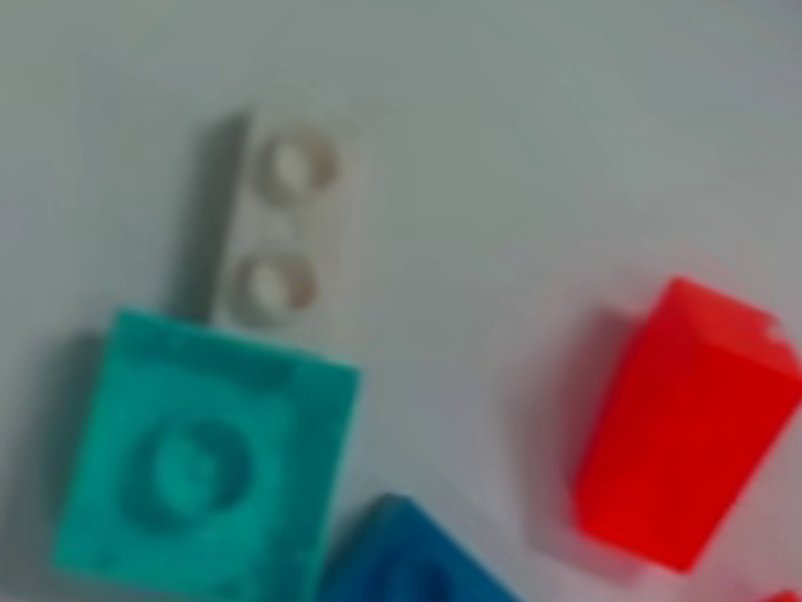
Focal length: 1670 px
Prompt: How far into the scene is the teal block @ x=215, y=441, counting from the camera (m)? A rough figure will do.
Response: Around 0.21 meters.

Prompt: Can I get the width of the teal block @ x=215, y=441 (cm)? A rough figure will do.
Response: Around 3 centimeters.

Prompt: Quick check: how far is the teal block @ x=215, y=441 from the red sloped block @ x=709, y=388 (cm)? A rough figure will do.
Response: Around 6 centimeters.

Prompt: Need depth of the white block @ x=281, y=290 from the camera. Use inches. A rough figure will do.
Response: Around 8 inches.

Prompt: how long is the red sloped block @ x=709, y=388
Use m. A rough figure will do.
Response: Around 0.04 meters.

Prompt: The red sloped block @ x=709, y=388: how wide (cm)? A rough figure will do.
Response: Around 2 centimeters.

